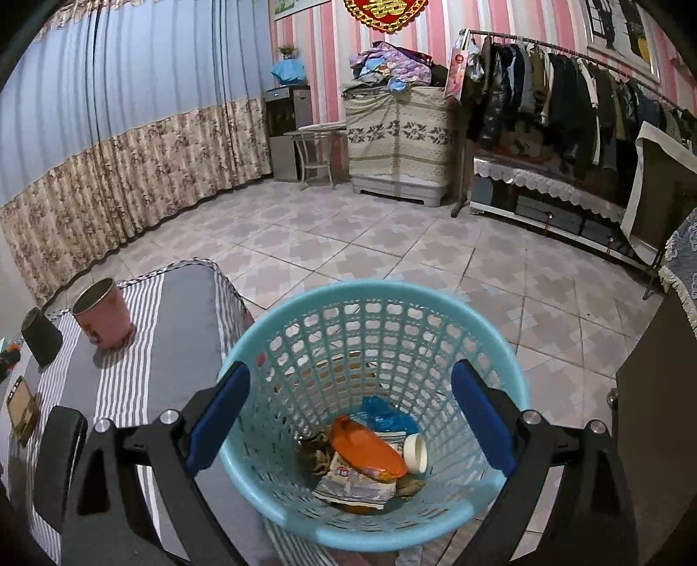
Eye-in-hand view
**Find the distance between pixel (465, 98) and the camera. (Unit: feet) Tell me briefly.**
About 4.1 feet from the camera.

**From where this photo was taken, how far away is pixel (309, 82), in feet? Tell me briefly.**
Around 7.1 feet.

**Say the depth of pixel (563, 171). (Unit: feet) Tell me briefly.**
4.5 feet or so.

**Give the depth of pixel (485, 137) relative to the camera. (Unit: feet) Tell me briefly.**
4.1 feet, roughly.

